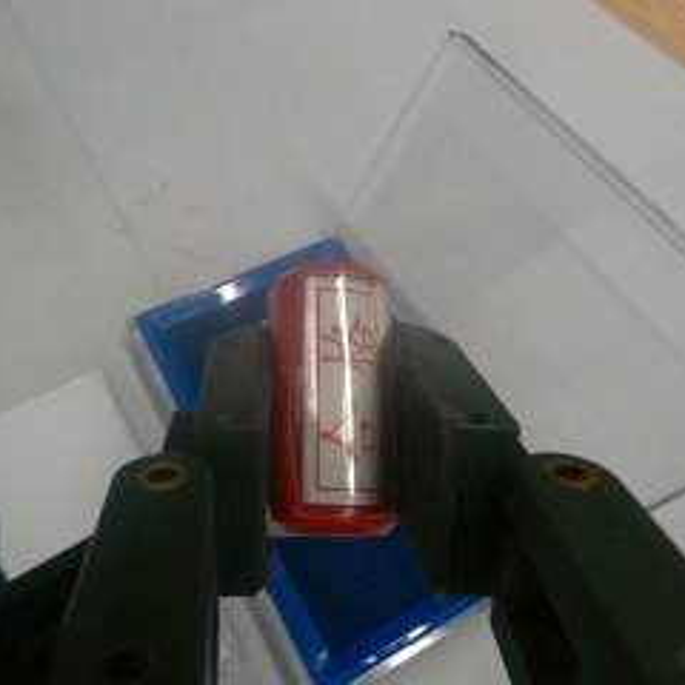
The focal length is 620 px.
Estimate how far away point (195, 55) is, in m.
0.318
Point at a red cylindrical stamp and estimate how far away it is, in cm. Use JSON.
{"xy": [329, 309], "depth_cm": 9.6}
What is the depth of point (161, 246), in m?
0.255
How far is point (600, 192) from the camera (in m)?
0.161
